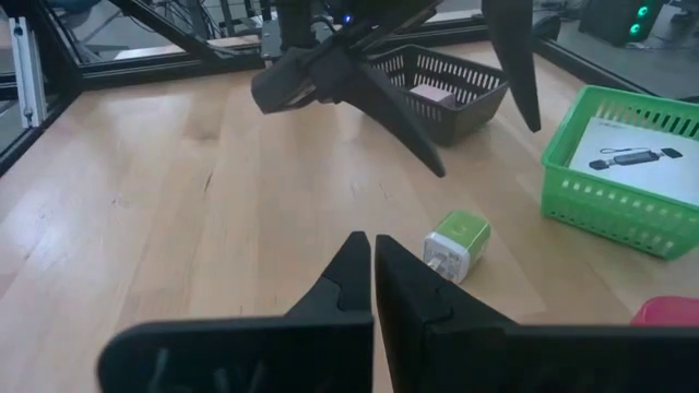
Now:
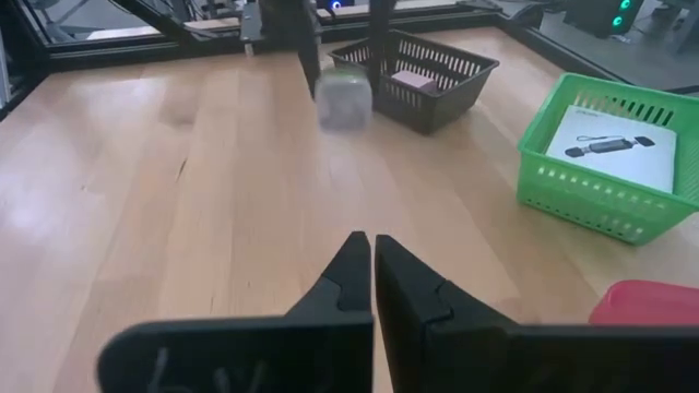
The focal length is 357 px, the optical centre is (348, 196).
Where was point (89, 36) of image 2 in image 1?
[117, 55]
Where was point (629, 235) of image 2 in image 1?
[659, 248]
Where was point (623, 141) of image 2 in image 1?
[649, 153]
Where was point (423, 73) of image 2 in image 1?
[441, 87]
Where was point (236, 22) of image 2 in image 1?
[256, 39]
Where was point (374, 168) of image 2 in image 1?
[395, 181]
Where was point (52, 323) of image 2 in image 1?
[89, 333]
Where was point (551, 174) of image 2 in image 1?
[575, 187]
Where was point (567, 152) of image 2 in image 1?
[591, 164]
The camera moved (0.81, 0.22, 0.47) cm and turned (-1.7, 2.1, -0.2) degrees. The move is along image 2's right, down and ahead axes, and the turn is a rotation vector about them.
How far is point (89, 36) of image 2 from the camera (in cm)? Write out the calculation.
Match in image 1: (117, 55)
Lens distortion: small
With the camera's turn undone = (117, 55) rotated by (1.7, -2.1, 0.2) degrees = (95, 38)
Parallax in x = 95 − 89 = 6 px, too small to triangulate
Estimated depth ≈ 56.9 cm
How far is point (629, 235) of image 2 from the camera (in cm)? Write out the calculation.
Match in image 1: (659, 248)
Lens distortion: small
With the camera's turn undone = (659, 248) rotated by (1.7, -2.1, 0.2) degrees = (635, 237)
Parallax in x = 635 − 629 = 6 px, too small to triangulate
Estimated depth ≈ 25.3 cm
